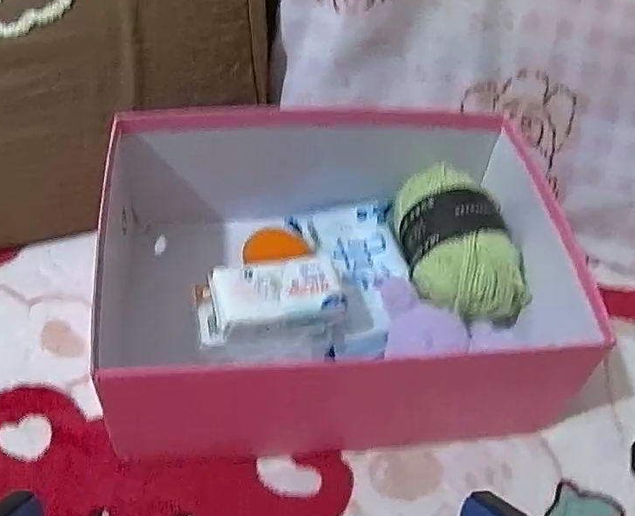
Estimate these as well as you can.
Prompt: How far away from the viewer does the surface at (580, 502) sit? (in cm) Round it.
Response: 37 cm

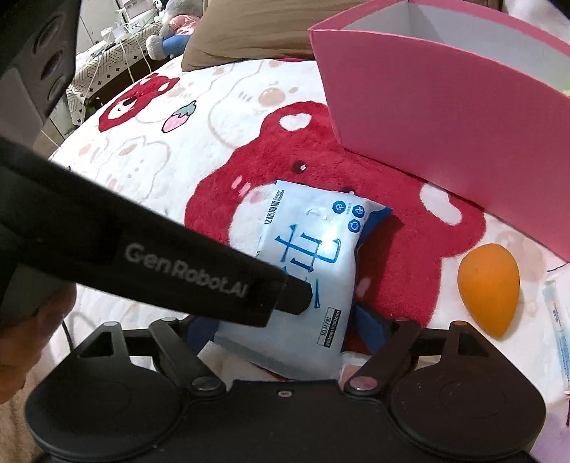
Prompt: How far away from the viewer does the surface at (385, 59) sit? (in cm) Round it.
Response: 11 cm

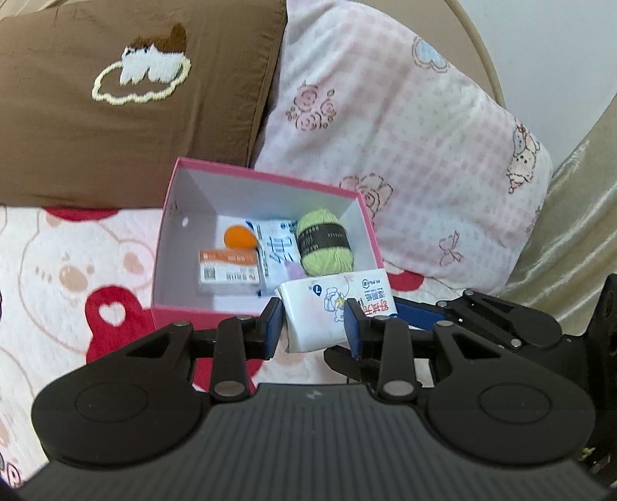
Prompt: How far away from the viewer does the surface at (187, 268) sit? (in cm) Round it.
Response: 37 cm

